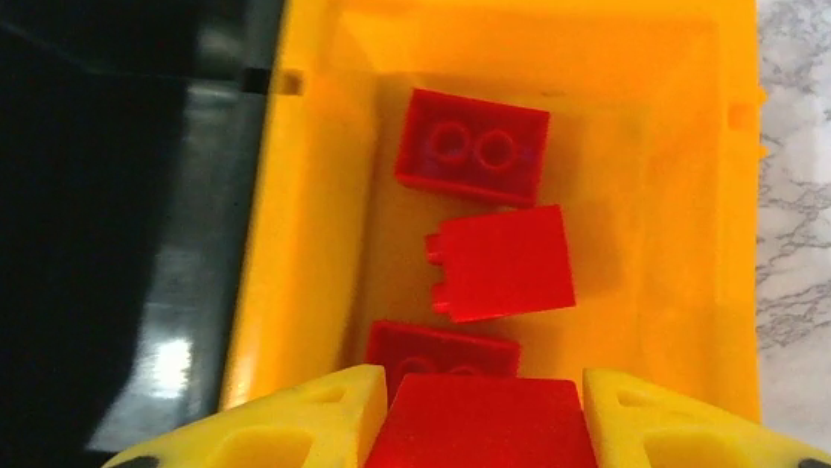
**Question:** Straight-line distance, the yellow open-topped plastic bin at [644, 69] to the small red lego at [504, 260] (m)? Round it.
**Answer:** 0.07

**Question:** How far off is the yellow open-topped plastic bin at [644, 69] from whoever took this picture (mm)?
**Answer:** 180

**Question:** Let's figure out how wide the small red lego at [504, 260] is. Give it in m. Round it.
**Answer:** 0.04

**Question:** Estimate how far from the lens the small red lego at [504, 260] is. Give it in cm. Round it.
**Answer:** 18

